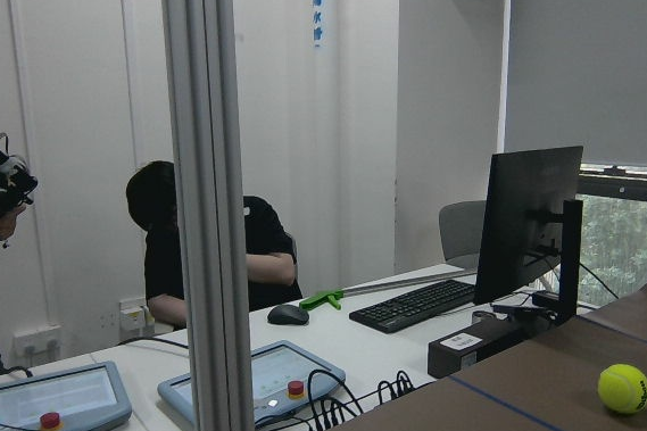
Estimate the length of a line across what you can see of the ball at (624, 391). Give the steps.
True size ~ 6.7 cm
Edge pixels: (624, 364), (624, 413)
Size in the image = 413 - 364 = 49 px
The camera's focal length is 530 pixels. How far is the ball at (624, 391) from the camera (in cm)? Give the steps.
Distance from the camera = focal length * true size / size in the image = 530 * 6.7 / 49 = 72.5 cm
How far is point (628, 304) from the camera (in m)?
1.191
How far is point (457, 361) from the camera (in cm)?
102.5
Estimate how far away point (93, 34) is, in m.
2.213
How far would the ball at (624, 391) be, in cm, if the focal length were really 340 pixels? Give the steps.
Distance from the camera = focal length * true size / size in the image = 340 * 6.7 / 49 = 46.5 cm
